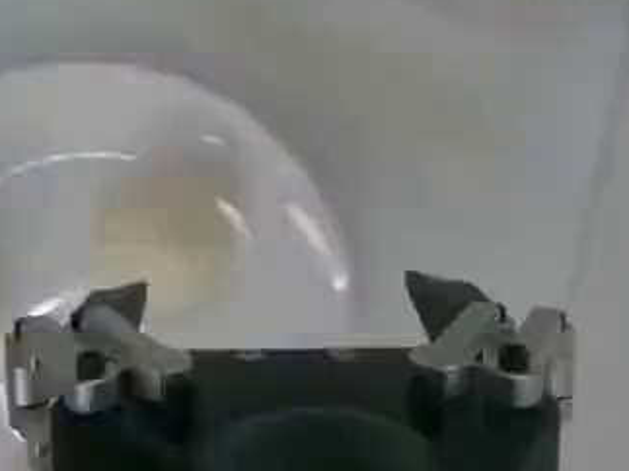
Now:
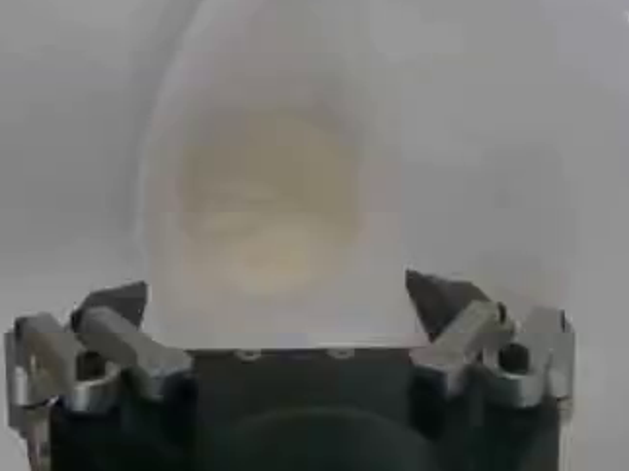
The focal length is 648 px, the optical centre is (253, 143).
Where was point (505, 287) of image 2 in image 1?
hidden
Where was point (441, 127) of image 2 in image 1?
[100, 276]
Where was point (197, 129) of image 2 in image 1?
out of view
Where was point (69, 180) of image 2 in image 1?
out of view
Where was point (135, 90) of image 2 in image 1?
out of view
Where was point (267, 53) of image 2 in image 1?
out of view
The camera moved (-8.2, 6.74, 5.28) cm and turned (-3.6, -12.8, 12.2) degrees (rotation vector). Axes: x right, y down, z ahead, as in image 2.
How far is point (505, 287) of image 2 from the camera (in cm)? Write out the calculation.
In image 1: hidden, so can't triangulate
Depth: about 32.8 cm
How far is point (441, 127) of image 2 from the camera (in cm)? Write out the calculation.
In image 1: (100, 276)
Lens distortion: small
Corrected for the turn = (100, 276) rotated by (3.6, 12.8, -12.2) degrees = (273, 245)
Parallax in x = 273 - 441 = -168 px
Pixels from centre = 273 - 253 = 20 px
Depth = (focal length * move right - pixels from centre * move ahead) / parallax = (648 * (-8.2) - 20 * 5.28) / (-168) = (-5313.6 - 105.6) / (-168) = -5419.2 / (-168) = 32.3 cm
